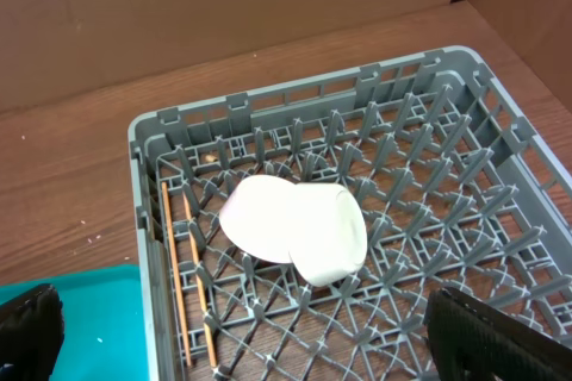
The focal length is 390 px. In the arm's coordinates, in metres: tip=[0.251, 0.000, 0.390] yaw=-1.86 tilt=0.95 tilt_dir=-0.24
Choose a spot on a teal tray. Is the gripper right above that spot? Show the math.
Teal tray: pixel (103, 353)
Going straight down, the gripper lands at: (268, 368)
Gap right in the image: about -0.198 m
Gap up in the image: about 0.015 m
Image right, in the arm's axes = (cos(yaw), sin(yaw)) = (cos(-1.86), sin(-1.86)) = (-0.285, -0.958)
Image up, in the arm's axes = (-sin(yaw), cos(yaw)) = (0.958, -0.285)
Move = gap right * image right + gap up * image up = -0.198 * (-0.285, -0.958) + 0.015 * (0.958, -0.285) = (0.071, 0.185) m
Goal = tip + move = (0.251, 0.000) + (0.071, 0.185) = (0.322, 0.185) m
Distance to move = sqrt(0.071^2 + 0.185^2) = 0.198 m
Lined up (within 0.02 m)? 0.198 >= 0.02, so no
